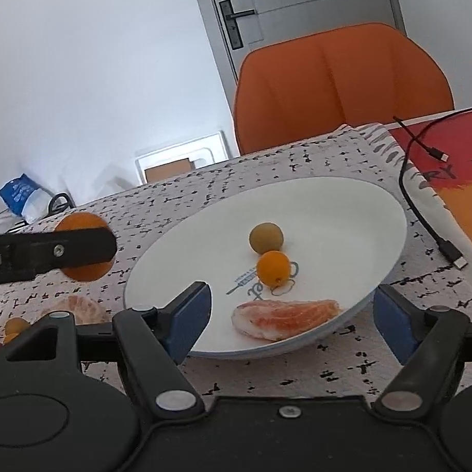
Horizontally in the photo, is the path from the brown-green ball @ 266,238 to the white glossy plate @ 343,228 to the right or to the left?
right
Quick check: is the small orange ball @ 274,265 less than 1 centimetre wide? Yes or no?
No.
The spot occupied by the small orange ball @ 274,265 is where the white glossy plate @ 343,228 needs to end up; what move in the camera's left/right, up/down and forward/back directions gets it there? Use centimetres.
5.2 left / 2.3 down / 3.7 back
